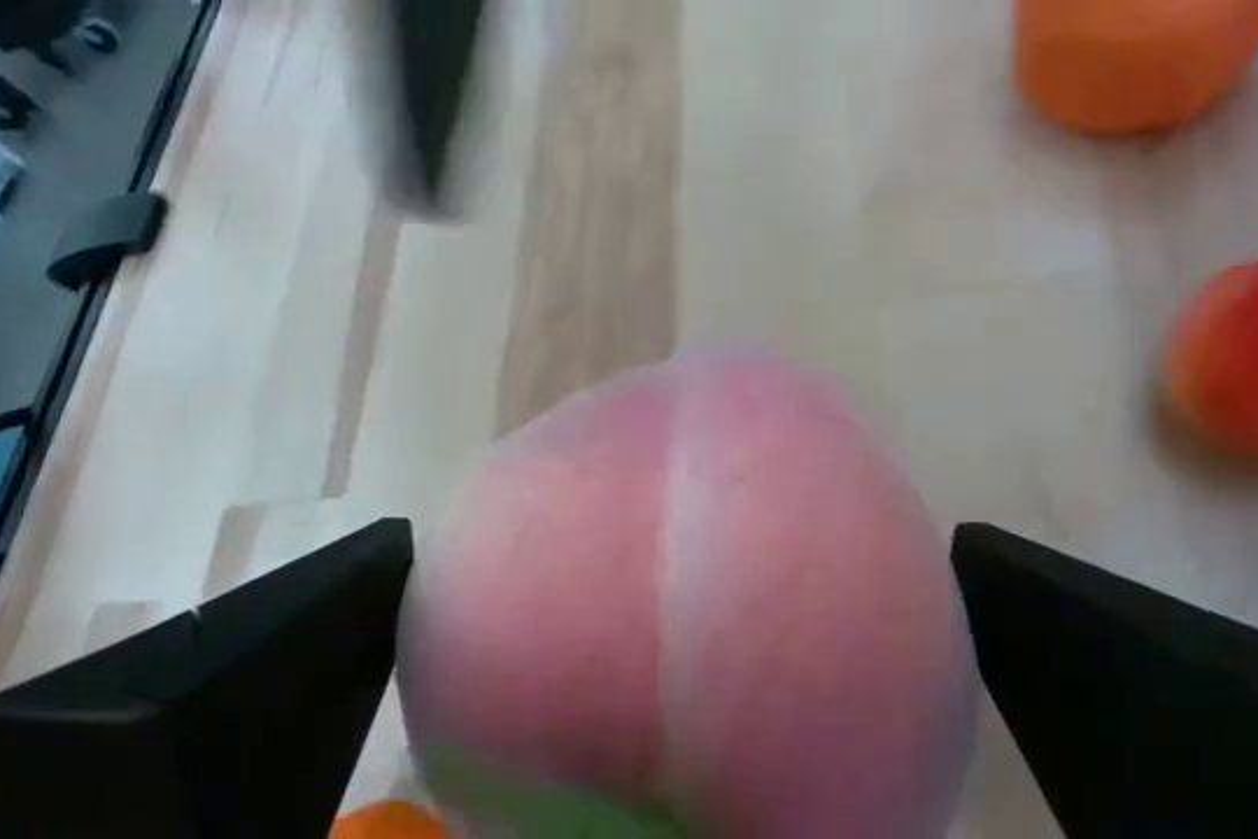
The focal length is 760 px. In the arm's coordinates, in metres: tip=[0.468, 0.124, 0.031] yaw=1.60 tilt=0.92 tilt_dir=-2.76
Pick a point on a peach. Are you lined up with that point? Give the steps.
Peach: pixel (688, 639)
Where the gripper would land if it went straight down: (691, 554)
Offset right in the image ≈ 0.009 m
Offset up in the image ≈ -0.019 m
Image right, in the arm's axes = (cos(yaw), sin(yaw)) = (cos(1.60), sin(1.60)) = (-0.029, 1.000)
Image up, in the arm's axes = (-sin(yaw), cos(yaw)) = (-1.000, -0.029)
Move = offset right × image right + offset up × image up = 0.009 × (-0.029, 1.000) + (-0.019) × (-1.000, -0.029) = (0.019, 0.010) m
New position = tip + move = (0.468, 0.124) + (0.019, 0.010) = (0.487, 0.134) m
Distance to move = √(0.019² + 0.010²) = 0.021 m
Lined up (within 0.02 m)? 0.021 ≥ 0.02, so no
